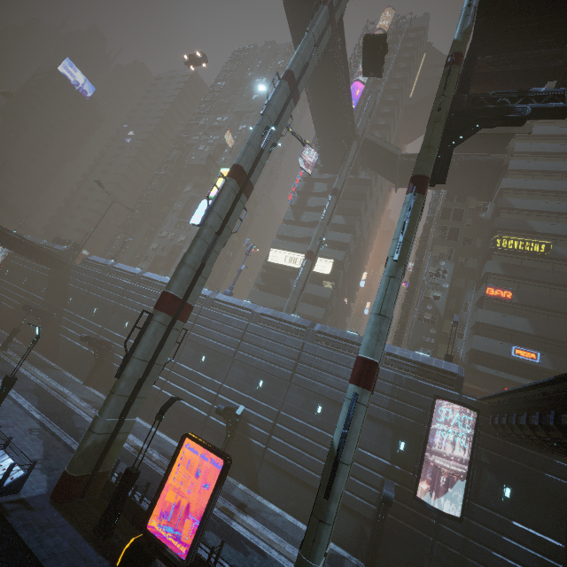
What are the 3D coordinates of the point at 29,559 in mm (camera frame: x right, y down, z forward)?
(-8589, 9339, 9594)

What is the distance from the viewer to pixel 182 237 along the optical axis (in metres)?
56.9

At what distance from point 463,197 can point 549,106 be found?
87.5 ft

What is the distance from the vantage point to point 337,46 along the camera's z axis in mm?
30016

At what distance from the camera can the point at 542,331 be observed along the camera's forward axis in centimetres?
2772

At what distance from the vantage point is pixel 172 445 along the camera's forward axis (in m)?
23.9

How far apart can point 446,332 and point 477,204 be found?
18802mm

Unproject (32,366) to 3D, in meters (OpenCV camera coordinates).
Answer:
(-25.97, 8.56, 29.31)

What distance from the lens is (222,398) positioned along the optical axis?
25.1 meters

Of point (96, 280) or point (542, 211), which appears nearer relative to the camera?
point (542, 211)

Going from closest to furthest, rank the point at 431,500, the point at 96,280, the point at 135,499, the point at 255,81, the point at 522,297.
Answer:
the point at 135,499 → the point at 431,500 → the point at 522,297 → the point at 96,280 → the point at 255,81

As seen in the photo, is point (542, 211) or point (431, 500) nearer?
point (431, 500)

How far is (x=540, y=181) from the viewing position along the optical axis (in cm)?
3394

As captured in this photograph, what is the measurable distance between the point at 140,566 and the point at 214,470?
8.51 meters

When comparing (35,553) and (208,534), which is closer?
(35,553)

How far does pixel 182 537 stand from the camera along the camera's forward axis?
1344cm

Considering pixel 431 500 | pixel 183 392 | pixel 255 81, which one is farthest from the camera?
pixel 255 81

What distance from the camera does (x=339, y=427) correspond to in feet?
33.2

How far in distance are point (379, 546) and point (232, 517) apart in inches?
369

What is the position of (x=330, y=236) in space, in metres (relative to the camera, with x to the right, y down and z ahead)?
(6.99, -7.12, 42.59)

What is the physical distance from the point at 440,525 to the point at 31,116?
118793 millimetres

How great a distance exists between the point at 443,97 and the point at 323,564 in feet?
68.8

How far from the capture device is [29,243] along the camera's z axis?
121 feet
